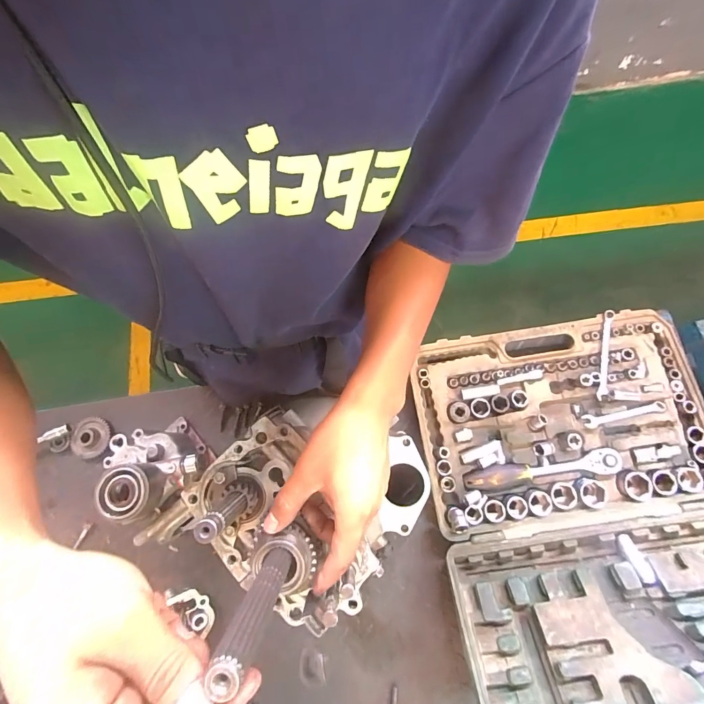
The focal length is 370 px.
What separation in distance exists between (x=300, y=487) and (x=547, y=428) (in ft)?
1.604

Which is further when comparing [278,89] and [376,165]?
[376,165]

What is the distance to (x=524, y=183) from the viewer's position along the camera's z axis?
29.6cm

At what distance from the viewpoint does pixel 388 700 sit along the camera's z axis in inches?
22.86

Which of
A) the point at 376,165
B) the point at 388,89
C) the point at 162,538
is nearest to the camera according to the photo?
the point at 388,89

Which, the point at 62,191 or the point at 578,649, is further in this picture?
the point at 578,649

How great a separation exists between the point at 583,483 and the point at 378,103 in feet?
2.106

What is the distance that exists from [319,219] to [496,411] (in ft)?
1.622

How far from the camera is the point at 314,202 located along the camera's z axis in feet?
0.834

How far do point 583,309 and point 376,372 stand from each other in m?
1.384

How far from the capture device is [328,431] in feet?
0.972

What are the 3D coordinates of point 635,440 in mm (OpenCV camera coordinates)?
(463, 144, 605)

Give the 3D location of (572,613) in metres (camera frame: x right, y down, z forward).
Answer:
(0.305, 0.363, 0.513)

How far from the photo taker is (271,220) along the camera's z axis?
0.258 meters

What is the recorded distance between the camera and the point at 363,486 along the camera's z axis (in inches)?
11.12

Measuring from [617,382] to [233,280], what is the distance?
654 mm

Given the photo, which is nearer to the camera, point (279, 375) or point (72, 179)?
point (72, 179)

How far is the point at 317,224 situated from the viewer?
0.273m

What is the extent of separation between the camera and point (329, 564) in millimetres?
296

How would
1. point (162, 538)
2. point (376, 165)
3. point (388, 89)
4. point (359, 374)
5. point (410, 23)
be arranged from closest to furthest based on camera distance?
point (410, 23) → point (388, 89) → point (376, 165) → point (359, 374) → point (162, 538)

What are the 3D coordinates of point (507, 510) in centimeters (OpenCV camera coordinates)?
(25.0, 25.5, 59.7)

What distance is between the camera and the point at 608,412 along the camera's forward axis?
62.2 cm

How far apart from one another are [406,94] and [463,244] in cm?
14.6
